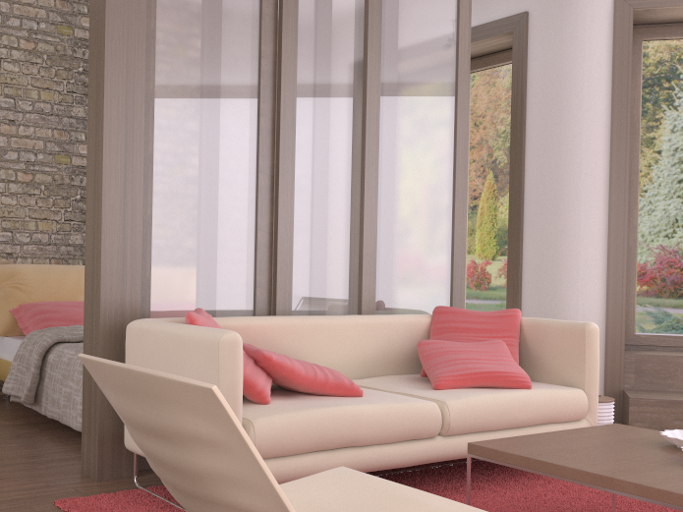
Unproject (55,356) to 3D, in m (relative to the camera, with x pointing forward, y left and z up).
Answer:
(5.04, 1.69, -0.59)

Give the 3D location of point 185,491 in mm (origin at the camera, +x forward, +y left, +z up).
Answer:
(1938, 353, -533)

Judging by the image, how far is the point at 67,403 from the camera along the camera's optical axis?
4.77 m

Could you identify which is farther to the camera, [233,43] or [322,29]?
[322,29]

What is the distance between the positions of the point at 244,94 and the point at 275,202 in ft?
1.90

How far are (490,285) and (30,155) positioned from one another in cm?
373

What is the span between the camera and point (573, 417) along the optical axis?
4306 millimetres

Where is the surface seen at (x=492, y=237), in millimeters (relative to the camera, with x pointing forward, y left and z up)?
(7057, -1204, 147)

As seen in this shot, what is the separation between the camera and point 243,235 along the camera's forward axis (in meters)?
4.50

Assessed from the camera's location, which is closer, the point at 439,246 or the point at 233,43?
the point at 233,43

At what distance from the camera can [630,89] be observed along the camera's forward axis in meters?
5.92

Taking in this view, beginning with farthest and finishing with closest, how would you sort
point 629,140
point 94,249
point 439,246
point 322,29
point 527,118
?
point 527,118 → point 629,140 → point 439,246 → point 322,29 → point 94,249

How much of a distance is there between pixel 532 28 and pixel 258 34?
8.51 feet

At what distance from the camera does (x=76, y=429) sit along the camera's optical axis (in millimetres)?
4654

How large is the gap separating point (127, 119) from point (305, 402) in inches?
60.8

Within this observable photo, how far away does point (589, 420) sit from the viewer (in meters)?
4.40

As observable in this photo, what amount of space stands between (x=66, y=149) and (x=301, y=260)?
292 cm

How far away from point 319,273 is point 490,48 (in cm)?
310

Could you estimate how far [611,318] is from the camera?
5904 mm

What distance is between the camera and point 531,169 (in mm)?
6341

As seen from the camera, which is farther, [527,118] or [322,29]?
[527,118]

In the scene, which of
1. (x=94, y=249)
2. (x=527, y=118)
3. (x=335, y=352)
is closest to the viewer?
(x=94, y=249)

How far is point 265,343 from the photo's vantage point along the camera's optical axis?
13.7ft
